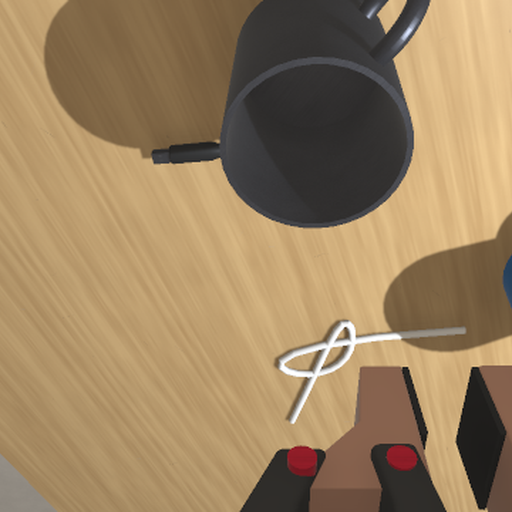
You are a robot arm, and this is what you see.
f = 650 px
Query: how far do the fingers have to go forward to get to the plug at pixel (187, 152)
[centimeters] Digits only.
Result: 29.3
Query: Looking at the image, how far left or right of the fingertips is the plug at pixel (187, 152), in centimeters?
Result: 7.7 left
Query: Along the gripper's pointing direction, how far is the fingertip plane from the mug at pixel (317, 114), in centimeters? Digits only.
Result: 29.3
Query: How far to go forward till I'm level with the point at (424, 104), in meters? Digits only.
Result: 0.293
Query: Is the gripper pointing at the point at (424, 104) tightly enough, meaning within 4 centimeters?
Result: no
